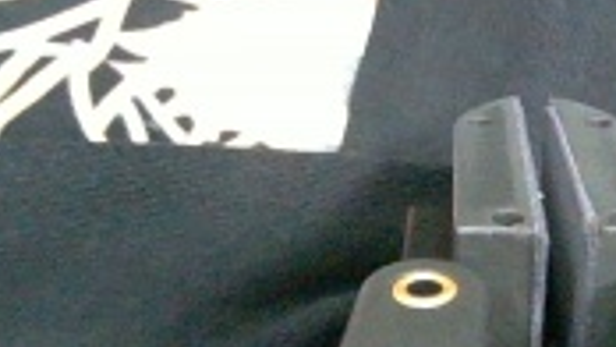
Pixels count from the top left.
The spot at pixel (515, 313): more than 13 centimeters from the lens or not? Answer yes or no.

no

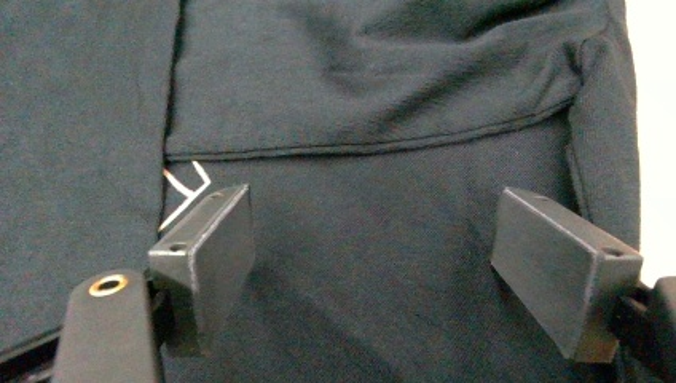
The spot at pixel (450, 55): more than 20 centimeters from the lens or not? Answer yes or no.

no

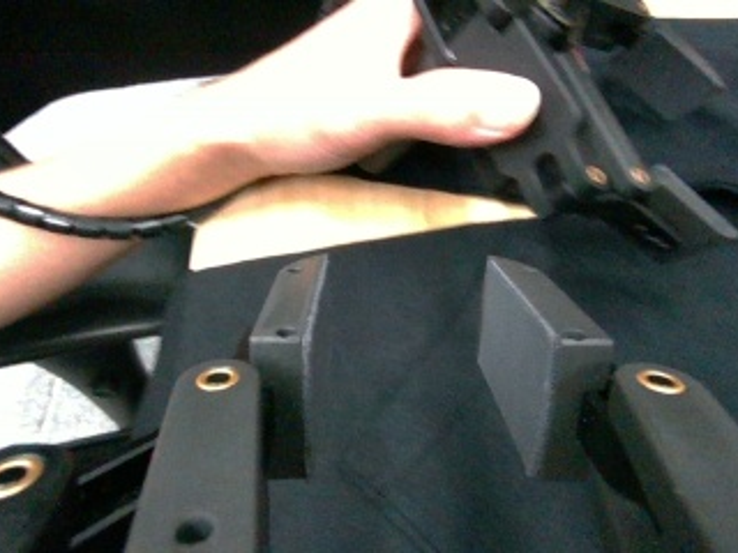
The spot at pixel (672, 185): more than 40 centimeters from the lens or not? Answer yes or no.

no

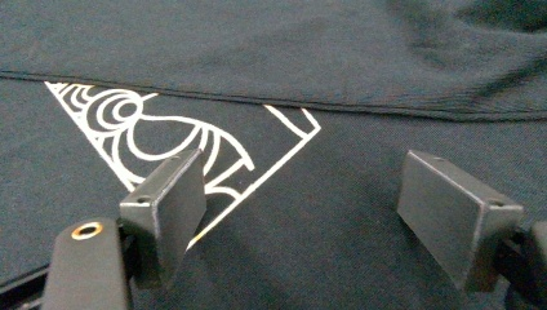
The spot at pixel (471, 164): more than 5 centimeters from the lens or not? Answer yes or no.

yes

